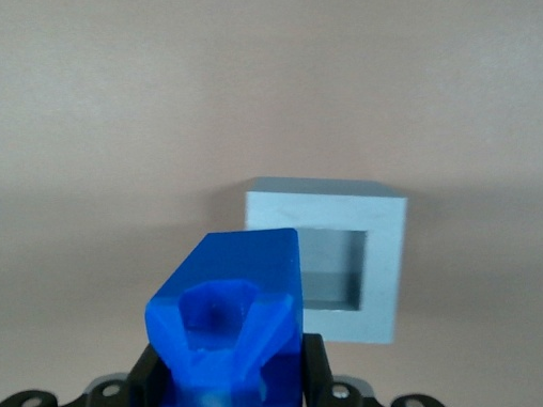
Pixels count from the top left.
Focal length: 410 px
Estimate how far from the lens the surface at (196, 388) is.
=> 11.4 cm
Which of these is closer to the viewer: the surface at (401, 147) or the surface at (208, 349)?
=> The surface at (208, 349)
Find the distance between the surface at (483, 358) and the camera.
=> 33.4 cm
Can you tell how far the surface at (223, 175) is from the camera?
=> 31.2 cm
